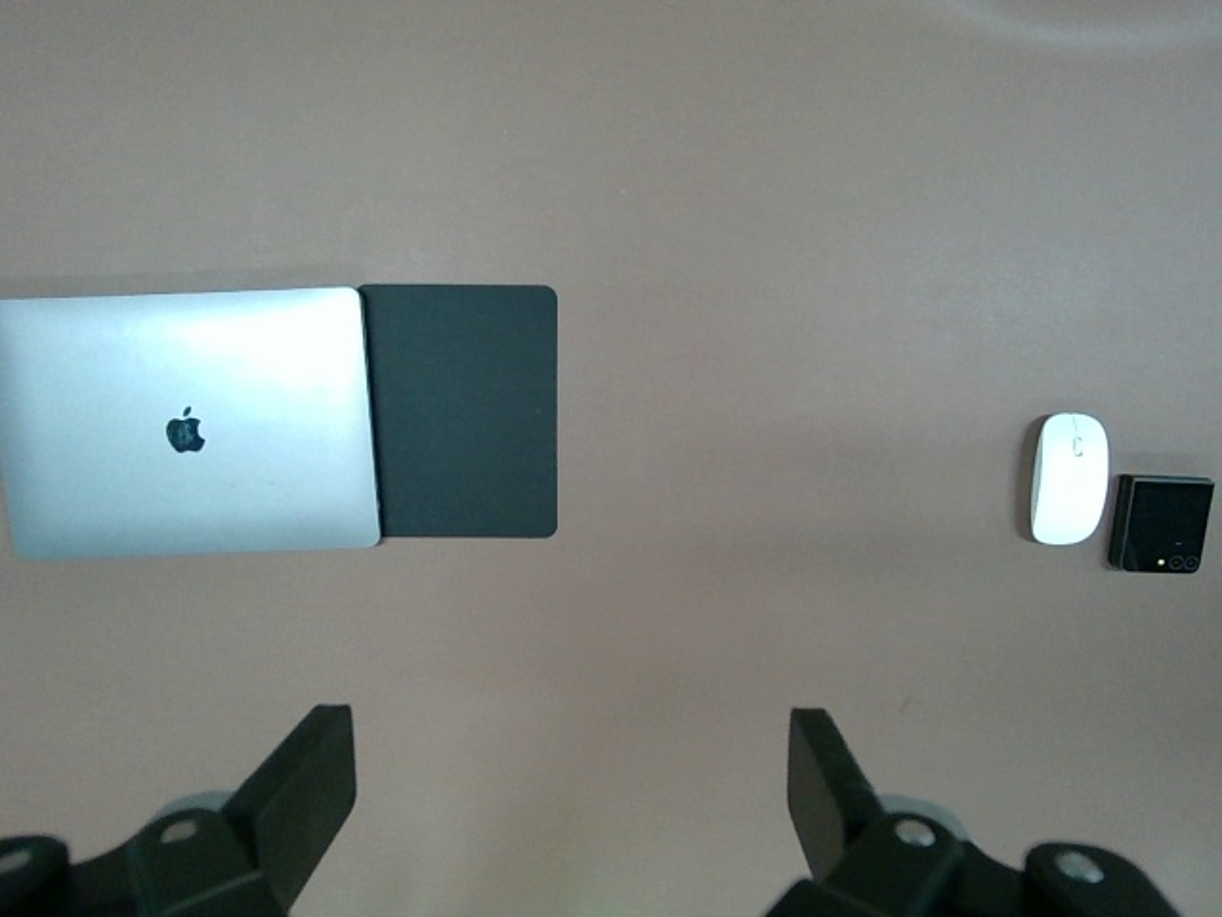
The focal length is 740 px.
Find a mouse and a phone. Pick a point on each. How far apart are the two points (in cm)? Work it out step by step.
Mouse: pixel (1070, 478), depth ≈ 61.1 cm
Phone: pixel (1161, 524), depth ≈ 63.3 cm
Offset in the image plane ≈ 10.1 cm
Depth offset = 63.3 - 61.1 = 2.2 cm
Distance = √(offset in the image plane² + depth offset²) = √(10.1² + 2.2²) = 10.3 cm
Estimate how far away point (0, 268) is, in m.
0.581
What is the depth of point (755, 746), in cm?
66.3
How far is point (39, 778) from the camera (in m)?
0.644
